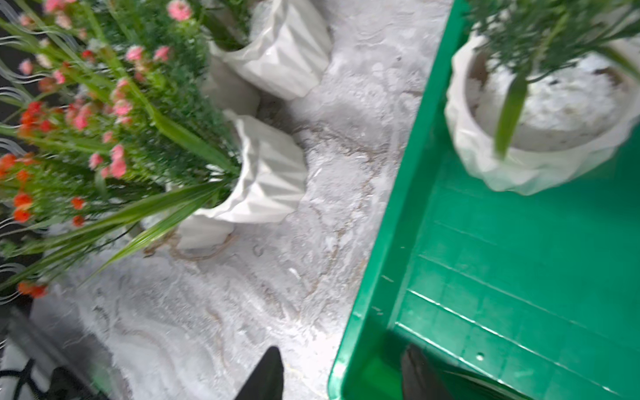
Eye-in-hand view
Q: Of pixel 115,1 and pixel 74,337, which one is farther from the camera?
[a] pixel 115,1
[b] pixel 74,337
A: b
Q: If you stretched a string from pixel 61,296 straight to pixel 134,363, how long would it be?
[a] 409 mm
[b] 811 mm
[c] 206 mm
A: c
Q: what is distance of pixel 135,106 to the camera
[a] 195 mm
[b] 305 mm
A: a
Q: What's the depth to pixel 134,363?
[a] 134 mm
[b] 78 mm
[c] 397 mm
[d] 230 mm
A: c
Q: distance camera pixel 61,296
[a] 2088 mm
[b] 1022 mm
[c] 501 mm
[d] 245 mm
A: c
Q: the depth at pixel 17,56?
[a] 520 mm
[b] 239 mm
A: a
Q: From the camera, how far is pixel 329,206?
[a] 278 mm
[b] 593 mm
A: a
